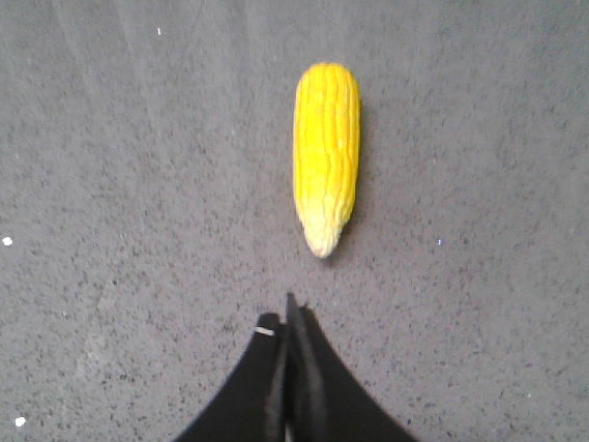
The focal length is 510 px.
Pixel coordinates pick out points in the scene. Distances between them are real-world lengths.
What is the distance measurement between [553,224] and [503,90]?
0.154m

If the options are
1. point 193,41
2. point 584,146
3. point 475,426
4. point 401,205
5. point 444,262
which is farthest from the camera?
point 193,41

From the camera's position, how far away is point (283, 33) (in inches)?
20.81

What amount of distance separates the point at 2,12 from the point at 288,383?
63.4 centimetres

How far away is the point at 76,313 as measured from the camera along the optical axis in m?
0.316

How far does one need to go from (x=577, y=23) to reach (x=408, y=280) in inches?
15.08

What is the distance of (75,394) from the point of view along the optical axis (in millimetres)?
284

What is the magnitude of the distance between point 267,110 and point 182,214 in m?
0.133

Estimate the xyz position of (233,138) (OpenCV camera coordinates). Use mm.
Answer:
(-51, -69, 421)

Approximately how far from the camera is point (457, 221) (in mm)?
362

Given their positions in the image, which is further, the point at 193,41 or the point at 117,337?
the point at 193,41

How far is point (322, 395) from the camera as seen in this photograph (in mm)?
79

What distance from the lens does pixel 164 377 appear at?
11.42 inches

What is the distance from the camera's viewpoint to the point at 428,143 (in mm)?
414

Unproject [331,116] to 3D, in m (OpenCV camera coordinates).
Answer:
(0.027, -0.076, 0.369)

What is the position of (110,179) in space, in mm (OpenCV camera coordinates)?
(-143, -32, 391)

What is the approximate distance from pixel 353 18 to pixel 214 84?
0.180m

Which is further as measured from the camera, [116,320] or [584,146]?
[584,146]

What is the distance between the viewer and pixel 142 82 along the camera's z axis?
0.475 metres

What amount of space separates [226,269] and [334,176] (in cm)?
9.5

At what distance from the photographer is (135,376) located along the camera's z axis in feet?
0.954

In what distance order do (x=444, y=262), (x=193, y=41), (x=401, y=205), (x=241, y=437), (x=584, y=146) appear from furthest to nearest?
(x=193, y=41) > (x=584, y=146) > (x=401, y=205) > (x=444, y=262) > (x=241, y=437)

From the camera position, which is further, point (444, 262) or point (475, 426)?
point (444, 262)
